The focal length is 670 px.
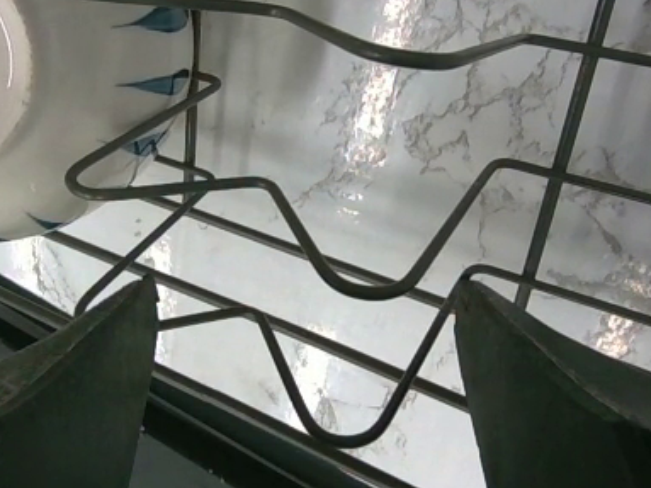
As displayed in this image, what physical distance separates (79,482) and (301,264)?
0.454 ft

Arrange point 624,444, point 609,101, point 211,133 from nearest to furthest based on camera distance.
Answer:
point 624,444
point 609,101
point 211,133

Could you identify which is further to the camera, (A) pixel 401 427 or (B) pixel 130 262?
(B) pixel 130 262

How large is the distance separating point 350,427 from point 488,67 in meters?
0.14

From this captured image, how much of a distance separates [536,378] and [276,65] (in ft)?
0.46

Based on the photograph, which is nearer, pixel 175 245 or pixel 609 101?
pixel 609 101

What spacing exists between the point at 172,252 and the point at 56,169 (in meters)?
0.10

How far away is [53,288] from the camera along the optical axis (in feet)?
0.99

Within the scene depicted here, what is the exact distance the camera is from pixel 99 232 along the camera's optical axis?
275 millimetres

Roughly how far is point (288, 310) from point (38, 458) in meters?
0.16

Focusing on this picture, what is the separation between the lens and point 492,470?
0.405 ft

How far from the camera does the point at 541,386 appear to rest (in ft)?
0.31

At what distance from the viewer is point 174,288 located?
0.26 metres

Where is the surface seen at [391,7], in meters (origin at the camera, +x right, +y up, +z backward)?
(0.019, 0.067, -0.185)

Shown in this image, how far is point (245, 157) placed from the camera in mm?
227

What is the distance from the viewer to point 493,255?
20.0cm

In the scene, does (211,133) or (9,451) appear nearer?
(9,451)

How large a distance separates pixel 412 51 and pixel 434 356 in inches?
3.93

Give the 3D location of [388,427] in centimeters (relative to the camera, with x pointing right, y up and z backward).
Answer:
(2.2, -6.6, -24.3)

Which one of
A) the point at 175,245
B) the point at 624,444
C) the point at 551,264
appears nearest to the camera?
the point at 624,444

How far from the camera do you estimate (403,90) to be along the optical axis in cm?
19.3

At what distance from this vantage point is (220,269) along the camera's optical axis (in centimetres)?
25.1

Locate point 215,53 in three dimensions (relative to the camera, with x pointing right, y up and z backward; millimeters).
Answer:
(-37, 63, -216)
